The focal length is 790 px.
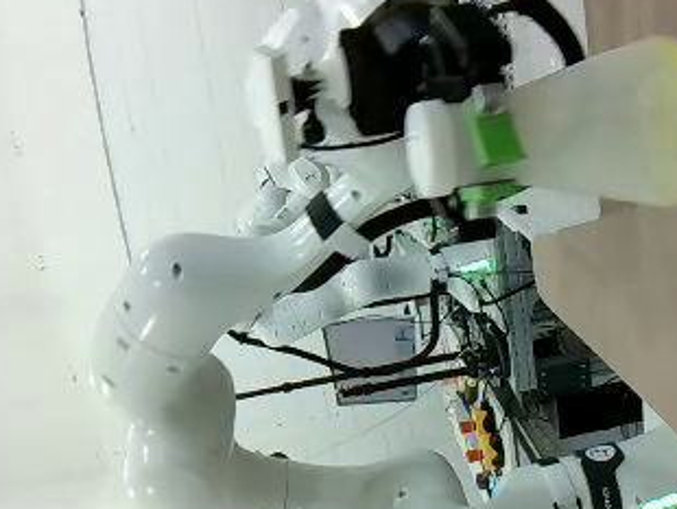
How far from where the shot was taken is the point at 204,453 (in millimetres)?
767

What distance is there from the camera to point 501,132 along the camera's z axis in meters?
0.427

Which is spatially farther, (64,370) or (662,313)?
(64,370)

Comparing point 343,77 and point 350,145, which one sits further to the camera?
point 350,145

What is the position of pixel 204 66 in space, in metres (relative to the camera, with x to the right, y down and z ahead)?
(-0.740, -1.024, 4.207)

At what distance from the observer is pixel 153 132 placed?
4.260 m

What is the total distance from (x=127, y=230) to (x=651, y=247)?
401.9cm

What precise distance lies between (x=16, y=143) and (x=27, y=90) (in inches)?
11.64

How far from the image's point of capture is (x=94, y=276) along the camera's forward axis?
4.411 metres

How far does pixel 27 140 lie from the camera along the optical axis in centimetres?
419.7

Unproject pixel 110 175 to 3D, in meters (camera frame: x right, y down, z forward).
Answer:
(-1.273, -0.450, 4.290)

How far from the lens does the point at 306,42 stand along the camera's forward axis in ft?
1.824

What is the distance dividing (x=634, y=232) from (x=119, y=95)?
392.0cm

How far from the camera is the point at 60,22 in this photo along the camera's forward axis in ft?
13.365

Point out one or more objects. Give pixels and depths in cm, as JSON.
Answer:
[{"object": "flask", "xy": [590, 127], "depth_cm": 42.7}]

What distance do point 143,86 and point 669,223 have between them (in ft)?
12.963

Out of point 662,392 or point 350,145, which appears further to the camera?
point 662,392

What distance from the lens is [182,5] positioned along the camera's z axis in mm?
4121
